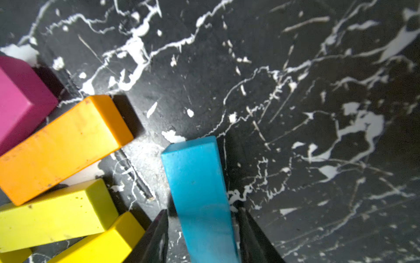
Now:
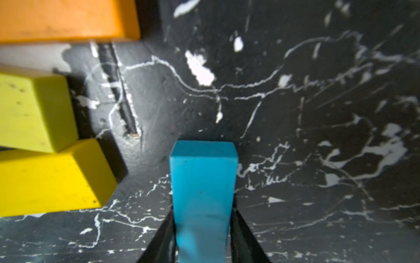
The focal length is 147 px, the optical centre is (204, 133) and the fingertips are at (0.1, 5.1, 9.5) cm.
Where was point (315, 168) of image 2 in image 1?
[305, 167]
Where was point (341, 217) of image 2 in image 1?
[372, 204]
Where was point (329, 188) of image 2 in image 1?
[333, 179]
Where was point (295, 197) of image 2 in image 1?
[305, 200]
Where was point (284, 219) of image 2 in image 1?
[310, 228]
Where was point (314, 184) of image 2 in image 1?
[314, 182]
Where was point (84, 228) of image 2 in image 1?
out of view
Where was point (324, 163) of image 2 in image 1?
[310, 160]
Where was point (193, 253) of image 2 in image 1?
out of view
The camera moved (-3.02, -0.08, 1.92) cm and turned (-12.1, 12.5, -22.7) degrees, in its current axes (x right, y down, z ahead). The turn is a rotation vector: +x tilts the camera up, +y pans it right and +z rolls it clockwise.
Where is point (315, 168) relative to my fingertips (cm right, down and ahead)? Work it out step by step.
In image 1: (305, 167)
Lens distortion: small
With the camera's turn undone = (305, 167) rotated by (12.1, -12.5, 22.7) degrees = (249, 159)
Parallax in x = 249 - 315 = -66 px
Pixels from centre = 249 - 204 = 45 px
Depth = (focal length × move right - pixels from centre × move ahead) / parallax = (147 × (-3.02) - 45 × 1.92) / (-66) = (-443.94 - 86.4) / (-66) = -530.34 / (-66) = 8.0 cm
Right of the camera = (x - centre x) × depth / focal length = (315 - 204) × 8.0 / 147 = 6.0 cm
Down from the camera = (y - centre y) × depth / focal length = (168 - 133) × 8.0 / 147 = 1.9 cm
Offset = (right, down, depth) - fingertips = (6.0, 1.9, 8.0) - (0.1, 5.1, 9.5) = (5.9, -3.2, -1.5) cm
Between the fingers? no
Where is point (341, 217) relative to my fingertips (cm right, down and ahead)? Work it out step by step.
In image 1: (372, 204)
Lens distortion: small
With the camera's turn undone = (372, 204) rotated by (12.1, -12.5, 22.7) degrees = (278, 200)
Parallax in x = 278 - 341 = -63 px
Pixels from centre = 278 - 204 = 74 px
Depth = (focal length × move right - pixels from centre × move ahead) / parallax = (147 × (-3.02) - 74 × 1.92) / (-63) = (-443.94 - 142.08) / (-63) = -586.02 / (-63) = 9.3 cm
Right of the camera ≈ 8.7 cm
Down from the camera ≈ 4.9 cm
Offset = (right, down, depth) - fingertips = (8.7, 4.9, 9.3) - (0.1, 5.1, 9.5) = (8.6, -0.2, -0.2) cm
Between the fingers? no
